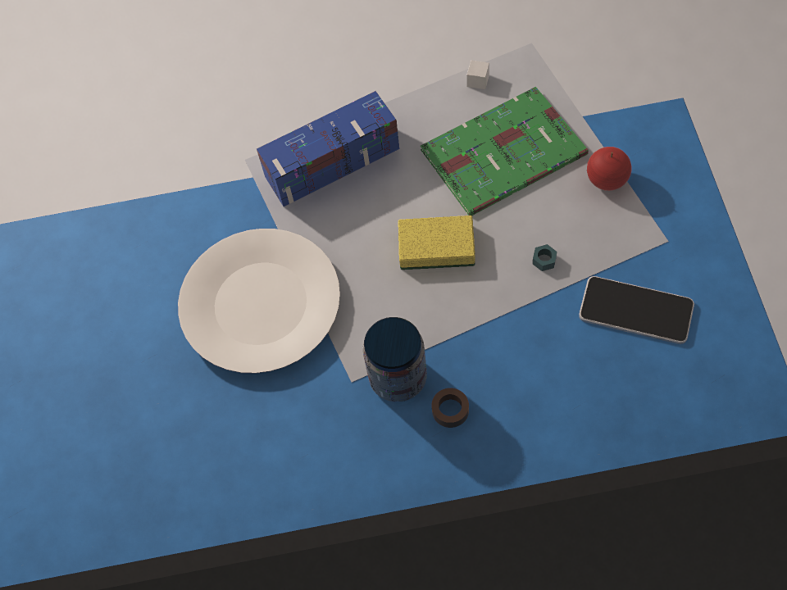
1. Looking at this photo, what's the depth of the plate at column 258, row 300, in m? Leave out the unit.
1.58
2. how far away is the jar at column 395, row 359 from the camera in this shot
Use m. Leave out the unit.
1.40
3. Looking at this photo, what's the depth of the book at column 503, row 151, in m? Leave out the unit.
1.66
4. the depth at the cube at column 478, row 74, in m? Leave out the unit.
1.71
5. What is the distance between the camera and the spot at column 289, row 297, in m? Leave out the unit.
1.58
6. the depth at the spot at column 109, row 197, in m? Leave out the unit.
2.82
